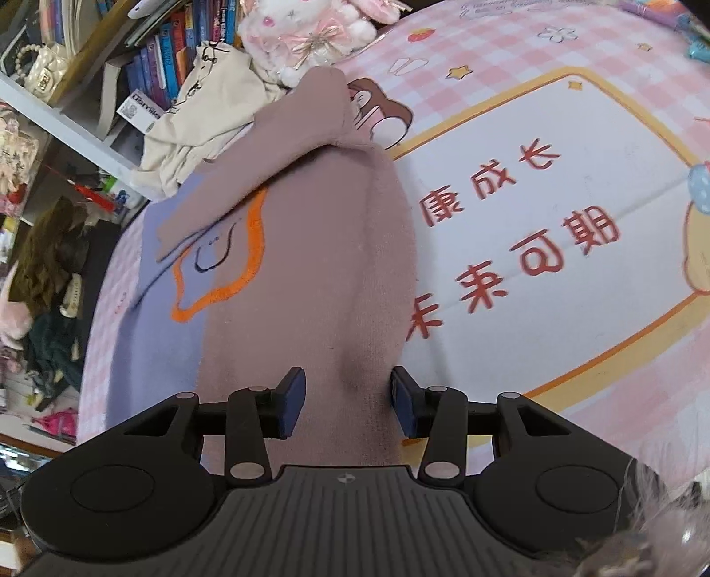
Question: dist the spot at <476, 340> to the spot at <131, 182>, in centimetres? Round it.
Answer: 63 cm

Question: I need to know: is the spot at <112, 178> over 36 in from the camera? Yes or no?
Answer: No

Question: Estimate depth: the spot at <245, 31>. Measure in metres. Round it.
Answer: 0.34 m

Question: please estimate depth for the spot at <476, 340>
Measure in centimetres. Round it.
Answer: 15 cm

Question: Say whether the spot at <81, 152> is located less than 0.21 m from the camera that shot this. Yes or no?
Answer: No

